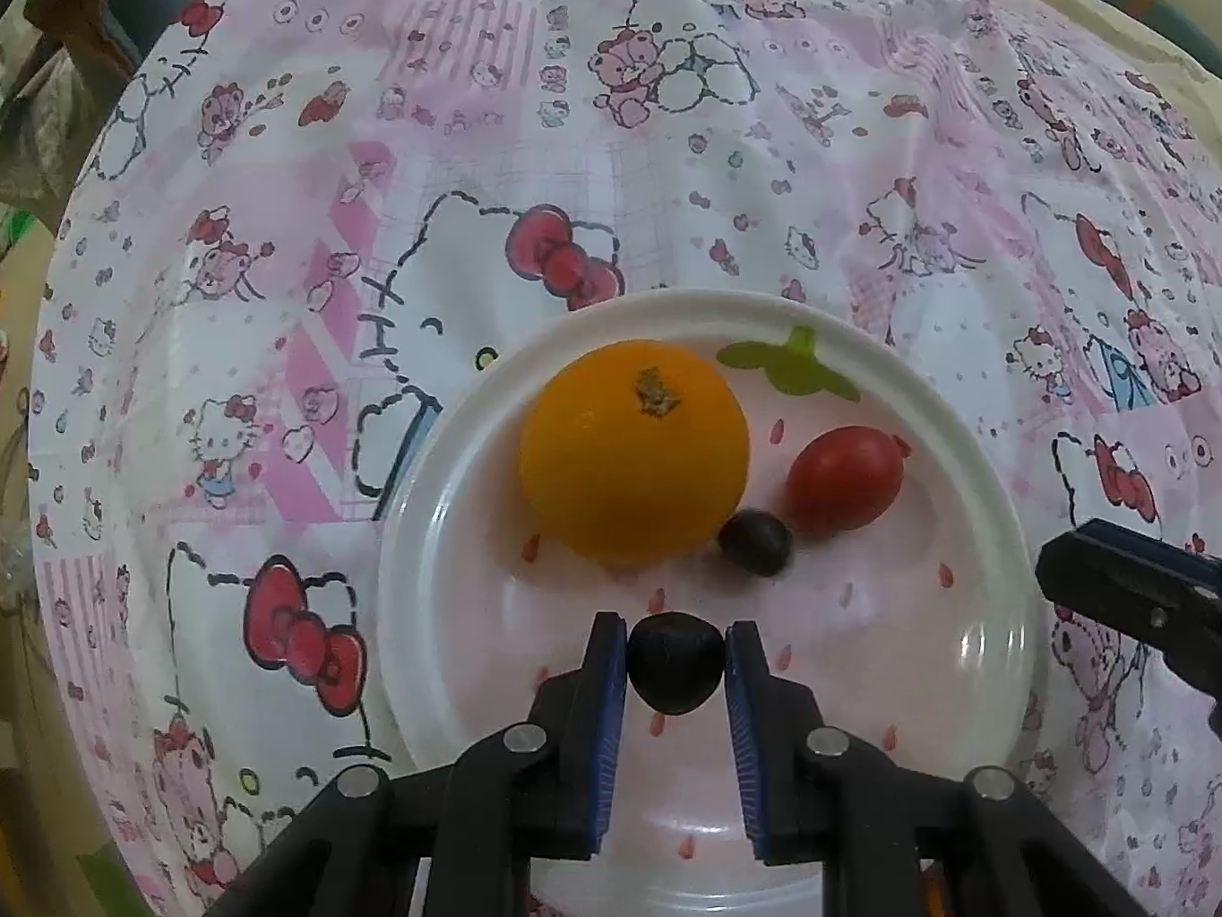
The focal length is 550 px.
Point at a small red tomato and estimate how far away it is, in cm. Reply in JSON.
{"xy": [846, 477], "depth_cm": 16.4}
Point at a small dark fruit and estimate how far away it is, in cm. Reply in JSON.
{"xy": [676, 651], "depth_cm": 11.4}
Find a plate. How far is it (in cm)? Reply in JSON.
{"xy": [905, 618], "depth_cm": 17.3}
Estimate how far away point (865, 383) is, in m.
0.184
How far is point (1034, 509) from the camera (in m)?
0.184
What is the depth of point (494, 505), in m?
0.157
